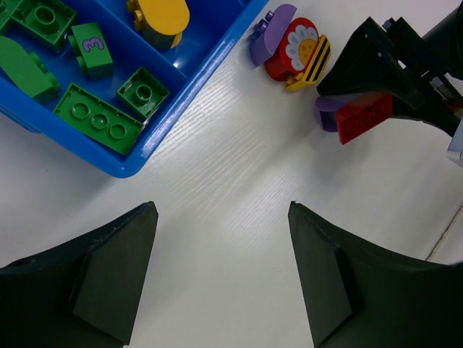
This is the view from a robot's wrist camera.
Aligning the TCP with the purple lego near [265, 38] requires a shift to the right.
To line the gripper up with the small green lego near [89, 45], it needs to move 10.0 centimeters to the left.
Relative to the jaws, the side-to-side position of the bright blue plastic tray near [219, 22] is 0.5 centimeters to the left.
